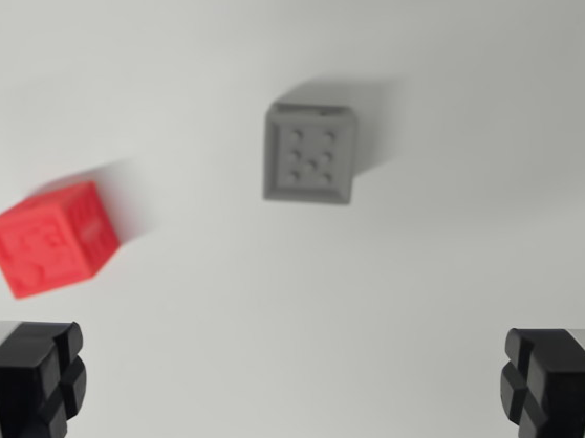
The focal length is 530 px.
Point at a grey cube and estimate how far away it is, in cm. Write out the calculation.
Pixel: (309, 146)
Edge pixels: (264, 150), (353, 156)
Span in pixels = √((353 - 264)² + (156 - 150)²) = 89 px
Physical span ≈ 5.3 cm
Depth = focal length × physical span / span in pixels = 530 × 5.3 / 89 = 31.6 cm
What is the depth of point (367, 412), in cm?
43.2
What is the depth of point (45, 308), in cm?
40.8
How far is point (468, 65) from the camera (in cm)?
35.2
